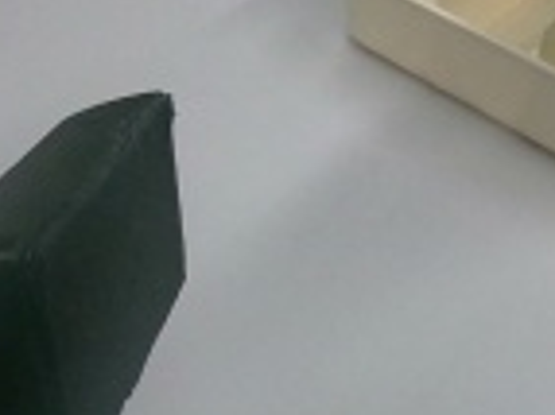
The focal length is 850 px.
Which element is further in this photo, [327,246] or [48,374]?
[327,246]

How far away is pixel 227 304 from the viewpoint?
0.314 meters

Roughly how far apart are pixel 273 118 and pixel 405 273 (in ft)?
0.330

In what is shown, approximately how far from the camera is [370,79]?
15.51 inches

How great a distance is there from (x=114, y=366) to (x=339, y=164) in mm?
274

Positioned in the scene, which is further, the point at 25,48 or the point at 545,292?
the point at 25,48

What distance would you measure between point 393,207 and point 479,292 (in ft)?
0.171

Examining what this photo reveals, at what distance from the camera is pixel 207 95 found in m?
0.389

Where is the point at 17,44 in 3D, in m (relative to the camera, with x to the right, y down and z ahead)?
(-0.119, -0.076, 0.413)

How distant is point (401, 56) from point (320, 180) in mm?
77

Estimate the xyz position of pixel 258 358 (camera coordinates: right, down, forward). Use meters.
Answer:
(-0.006, 0.052, 0.298)

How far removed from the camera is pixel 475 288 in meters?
0.314

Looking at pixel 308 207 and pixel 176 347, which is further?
pixel 308 207

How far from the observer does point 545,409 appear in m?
0.280

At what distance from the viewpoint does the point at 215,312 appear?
1.022 ft

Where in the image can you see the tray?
[459,13]

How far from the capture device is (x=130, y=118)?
100mm

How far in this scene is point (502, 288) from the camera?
31.3cm
